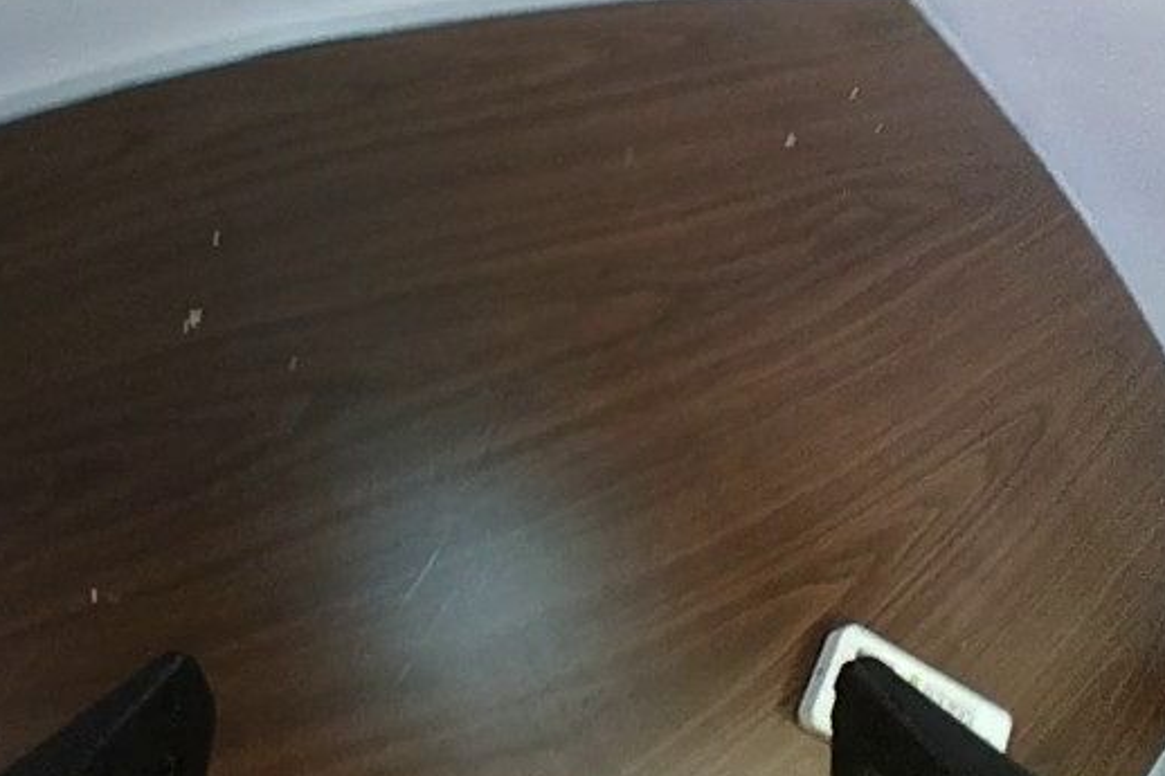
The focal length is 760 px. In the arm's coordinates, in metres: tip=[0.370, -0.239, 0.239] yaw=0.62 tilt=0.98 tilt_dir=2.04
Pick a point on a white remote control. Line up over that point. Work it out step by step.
White remote control: pixel (810, 711)
Going straight down, the gripper lands at: (397, 715)
Gap right in the picture ≈ 0.196 m
Gap up in the picture ≈ -0.004 m
Picture right, in the arm's axes = (cos(yaw), sin(yaw)) = (cos(0.62), sin(0.62)) = (0.814, 0.581)
Picture up, in the arm's axes = (-sin(yaw), cos(yaw)) = (-0.581, 0.814)
Move = gap right × picture right + gap up × picture up = 0.196 × (0.814, 0.581) + (-0.004) × (-0.581, 0.814) = (0.162, 0.111) m
New position = tip + move = (0.370, -0.239) + (0.162, 0.111) = (0.532, -0.128) m
Distance to move = √(0.162² + 0.111²) = 0.196 m
Lined up to begin with (within 0.02 m)? 0.196 ≥ 0.02, so no
